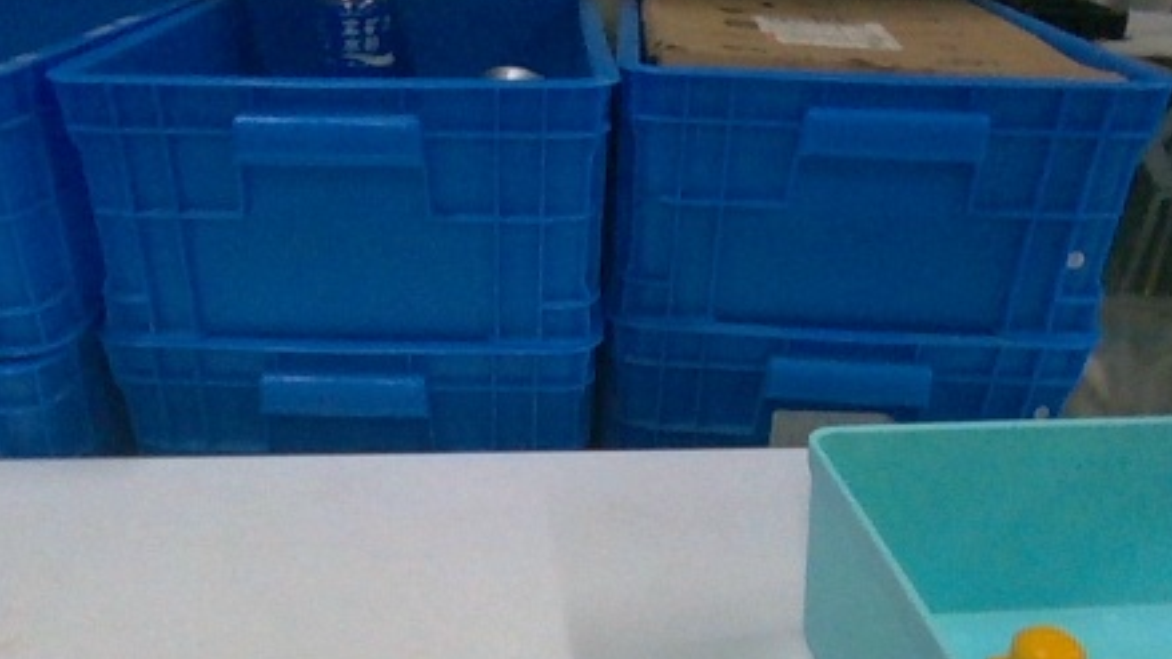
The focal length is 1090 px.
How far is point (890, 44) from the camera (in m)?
0.762
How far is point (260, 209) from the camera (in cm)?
61.7
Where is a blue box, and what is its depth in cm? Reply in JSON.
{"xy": [281, 198], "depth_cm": 61.3}
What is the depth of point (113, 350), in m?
0.661
